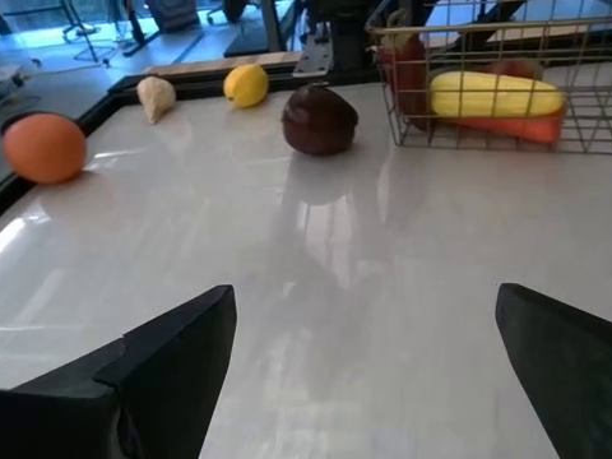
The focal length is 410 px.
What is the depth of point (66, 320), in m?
0.300
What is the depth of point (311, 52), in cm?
63.0
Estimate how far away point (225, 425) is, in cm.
22.6
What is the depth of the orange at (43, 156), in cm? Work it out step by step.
Real size ≈ 7.6 cm
Endpoints: (43, 112), (43, 184)
Size in the image = 184 - 112 = 72 px
Depth = focal length * real size / size in the image = 410 * 7.6 / 72 = 43.3 cm
